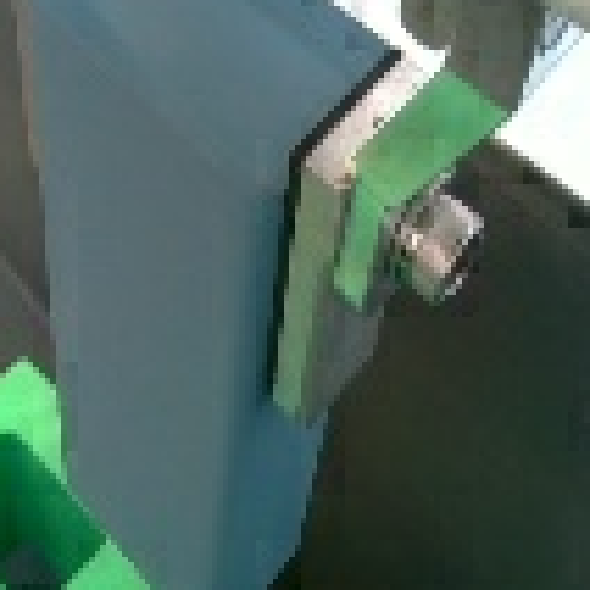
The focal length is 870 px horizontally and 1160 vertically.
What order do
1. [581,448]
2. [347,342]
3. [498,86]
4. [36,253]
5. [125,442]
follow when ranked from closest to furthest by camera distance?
[498,86], [347,342], [125,442], [581,448], [36,253]

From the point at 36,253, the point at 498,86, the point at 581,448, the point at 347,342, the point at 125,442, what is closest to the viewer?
the point at 498,86

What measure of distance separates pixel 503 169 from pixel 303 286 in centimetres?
14.3

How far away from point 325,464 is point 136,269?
0.177m

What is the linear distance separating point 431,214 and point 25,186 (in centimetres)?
31.6

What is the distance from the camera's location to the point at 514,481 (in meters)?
0.262

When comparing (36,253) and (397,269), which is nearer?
(397,269)

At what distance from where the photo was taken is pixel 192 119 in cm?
11.6

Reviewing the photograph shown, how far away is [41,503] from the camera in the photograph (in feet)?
0.990

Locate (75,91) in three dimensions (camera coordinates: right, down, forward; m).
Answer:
(-0.033, -0.023, 0.129)

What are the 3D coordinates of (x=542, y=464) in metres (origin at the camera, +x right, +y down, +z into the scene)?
(0.069, 0.036, 0.256)

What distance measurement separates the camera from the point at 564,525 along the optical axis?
25.4 cm

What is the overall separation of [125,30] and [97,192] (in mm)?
22

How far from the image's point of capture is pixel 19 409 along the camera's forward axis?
30.1cm

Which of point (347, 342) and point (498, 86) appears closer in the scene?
point (498, 86)

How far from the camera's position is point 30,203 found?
1.285 feet

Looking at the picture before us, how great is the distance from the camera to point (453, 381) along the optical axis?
270 mm

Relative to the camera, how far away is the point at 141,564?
18.9cm

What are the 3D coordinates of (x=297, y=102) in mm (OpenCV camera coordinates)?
(0, -19, 119)

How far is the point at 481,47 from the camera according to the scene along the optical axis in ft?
0.347

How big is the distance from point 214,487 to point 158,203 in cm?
4.5
